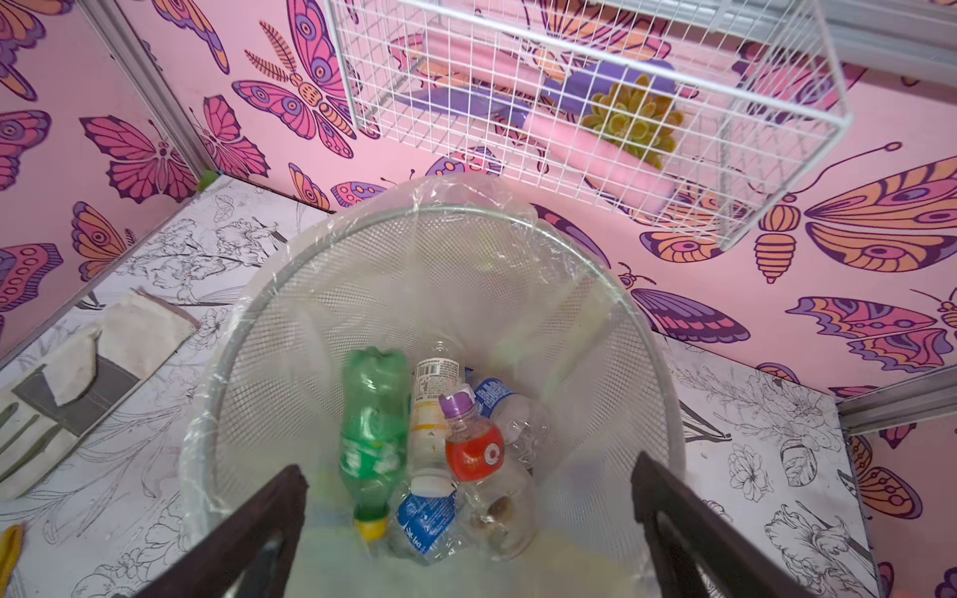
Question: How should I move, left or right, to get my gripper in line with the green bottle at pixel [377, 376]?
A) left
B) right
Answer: A)

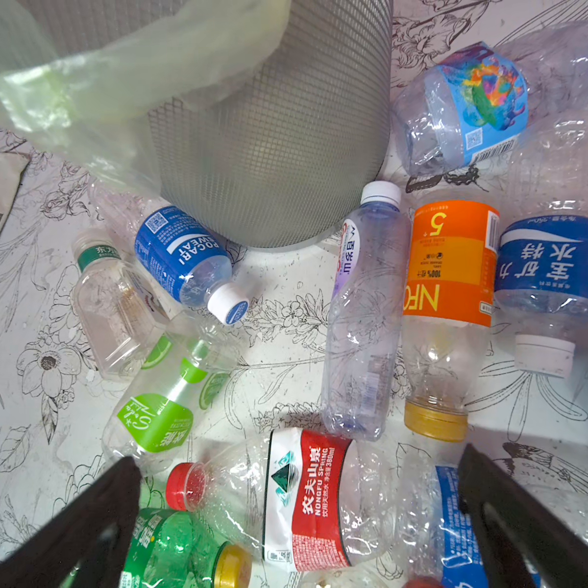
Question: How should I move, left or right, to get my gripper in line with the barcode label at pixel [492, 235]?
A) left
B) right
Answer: B)

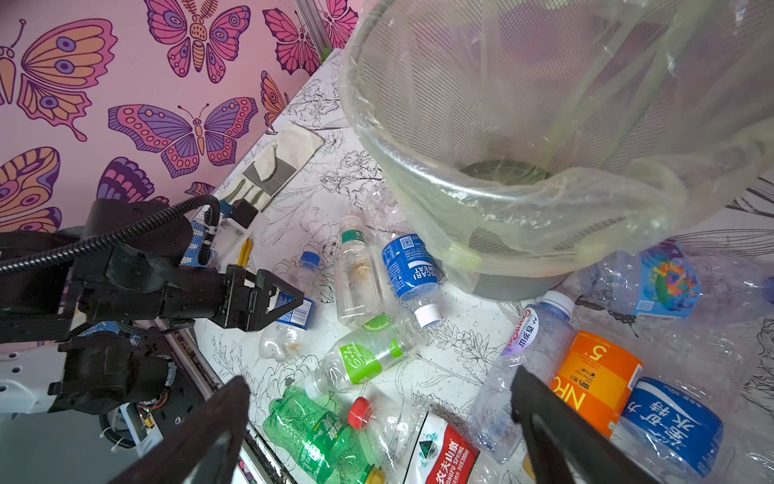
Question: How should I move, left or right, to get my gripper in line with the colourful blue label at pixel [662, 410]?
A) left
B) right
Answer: B)

